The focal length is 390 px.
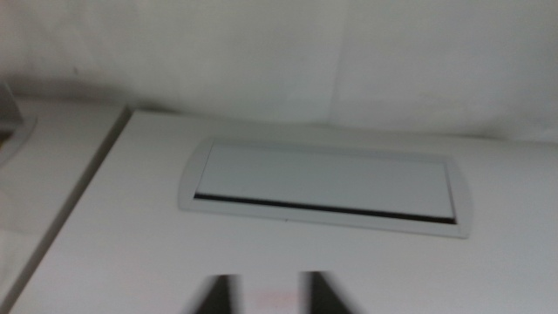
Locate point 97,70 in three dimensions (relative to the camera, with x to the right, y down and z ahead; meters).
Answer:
(-0.248, -0.119, 0.543)

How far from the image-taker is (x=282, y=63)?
0.479 meters

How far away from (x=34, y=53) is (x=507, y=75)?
601mm

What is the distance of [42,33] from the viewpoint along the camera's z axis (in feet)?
1.664

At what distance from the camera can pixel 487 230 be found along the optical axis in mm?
422

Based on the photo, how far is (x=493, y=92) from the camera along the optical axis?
0.472m

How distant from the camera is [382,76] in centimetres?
47.2

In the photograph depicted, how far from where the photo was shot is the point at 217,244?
0.422 m

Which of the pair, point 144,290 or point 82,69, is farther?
point 82,69

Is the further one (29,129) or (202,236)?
(29,129)

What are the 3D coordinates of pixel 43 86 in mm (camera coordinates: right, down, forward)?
(-349, -105, 590)

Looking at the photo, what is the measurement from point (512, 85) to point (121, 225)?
0.475 meters

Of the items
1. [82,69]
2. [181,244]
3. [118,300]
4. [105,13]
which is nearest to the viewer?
[118,300]

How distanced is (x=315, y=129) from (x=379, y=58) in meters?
0.138

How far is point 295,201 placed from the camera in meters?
0.462

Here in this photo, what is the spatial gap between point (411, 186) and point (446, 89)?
124 millimetres

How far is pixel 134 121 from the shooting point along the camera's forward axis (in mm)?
565

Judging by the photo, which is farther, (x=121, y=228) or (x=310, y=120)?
(x=310, y=120)

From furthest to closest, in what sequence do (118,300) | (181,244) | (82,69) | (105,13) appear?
1. (82,69)
2. (105,13)
3. (181,244)
4. (118,300)

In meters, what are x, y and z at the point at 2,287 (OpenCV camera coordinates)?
(-0.274, 0.129, 0.392)

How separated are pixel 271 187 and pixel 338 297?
1.248ft

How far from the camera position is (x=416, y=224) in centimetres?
43.0

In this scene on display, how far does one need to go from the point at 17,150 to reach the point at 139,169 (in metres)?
0.176
